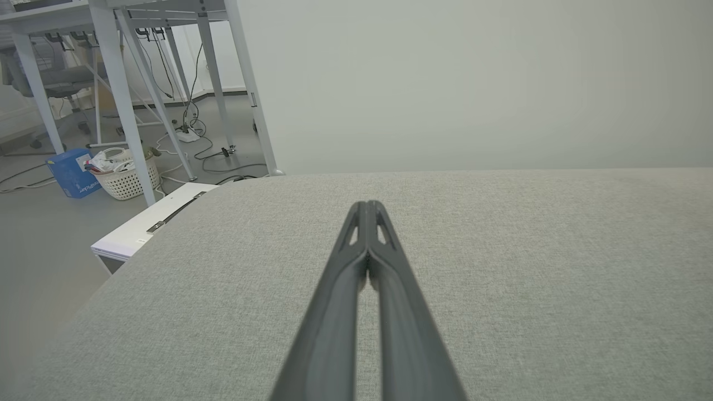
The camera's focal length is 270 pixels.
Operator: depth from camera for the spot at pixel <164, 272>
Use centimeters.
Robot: Around 31.1 centimeters.
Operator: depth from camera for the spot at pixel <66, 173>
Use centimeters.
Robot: Around 122.8 centimeters.
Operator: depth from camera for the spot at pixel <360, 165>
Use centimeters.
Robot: Around 73.3 centimeters.
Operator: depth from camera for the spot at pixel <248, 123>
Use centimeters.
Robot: Around 200.2 centimeters.
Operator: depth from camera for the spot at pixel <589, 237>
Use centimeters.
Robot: Around 28.8 centimeters.
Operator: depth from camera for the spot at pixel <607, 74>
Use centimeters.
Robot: Around 52.8 centimeters.
